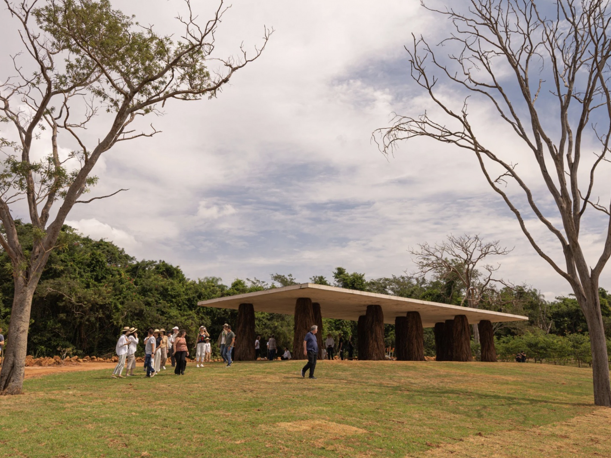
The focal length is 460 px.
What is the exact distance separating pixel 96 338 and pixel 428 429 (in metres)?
25.9

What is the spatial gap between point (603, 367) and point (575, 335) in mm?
27836

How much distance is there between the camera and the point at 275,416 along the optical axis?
27.9 feet

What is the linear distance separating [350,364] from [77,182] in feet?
38.2

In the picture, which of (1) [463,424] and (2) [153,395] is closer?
(1) [463,424]

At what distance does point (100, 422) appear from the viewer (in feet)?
25.5

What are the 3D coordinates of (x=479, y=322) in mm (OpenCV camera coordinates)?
(12420, 6661, 32512)

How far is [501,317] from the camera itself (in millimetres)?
29383

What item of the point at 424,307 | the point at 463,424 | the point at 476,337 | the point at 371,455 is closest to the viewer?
the point at 371,455

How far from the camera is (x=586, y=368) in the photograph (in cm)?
2542

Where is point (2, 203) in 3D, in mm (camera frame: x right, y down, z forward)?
(-7700, -638, 11710)

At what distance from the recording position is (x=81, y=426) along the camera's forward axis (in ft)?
24.4

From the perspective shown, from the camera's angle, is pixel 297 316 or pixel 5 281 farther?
pixel 5 281

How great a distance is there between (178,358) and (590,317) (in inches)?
479

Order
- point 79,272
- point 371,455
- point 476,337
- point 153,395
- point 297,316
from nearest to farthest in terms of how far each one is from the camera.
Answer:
point 371,455 → point 153,395 → point 297,316 → point 79,272 → point 476,337

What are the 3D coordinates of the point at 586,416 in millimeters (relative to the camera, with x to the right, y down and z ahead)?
(6383, 4255, 10334)

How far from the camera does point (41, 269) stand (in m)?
11.8

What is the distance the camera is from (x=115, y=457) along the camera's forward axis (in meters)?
6.01

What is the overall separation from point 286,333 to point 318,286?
16400 mm

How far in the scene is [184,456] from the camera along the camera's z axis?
6.13 metres

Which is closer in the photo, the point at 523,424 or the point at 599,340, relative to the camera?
the point at 523,424

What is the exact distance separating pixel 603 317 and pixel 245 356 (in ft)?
124

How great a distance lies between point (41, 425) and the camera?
24.3 feet
